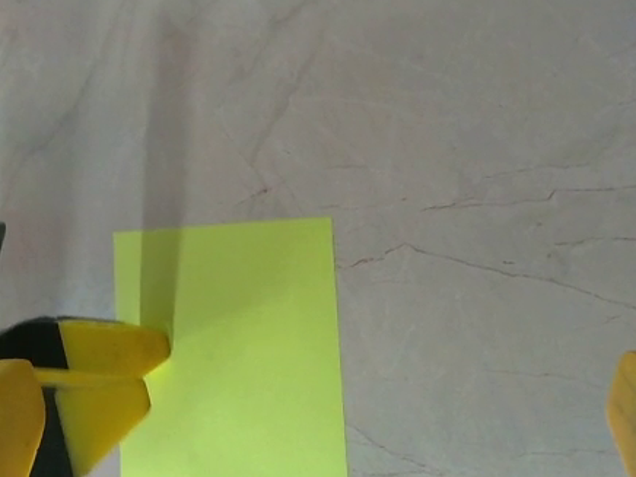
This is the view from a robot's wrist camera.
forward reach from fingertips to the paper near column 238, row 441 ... 13.0 cm.
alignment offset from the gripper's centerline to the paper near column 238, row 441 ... Left 4.0 cm; down 17.6 cm.
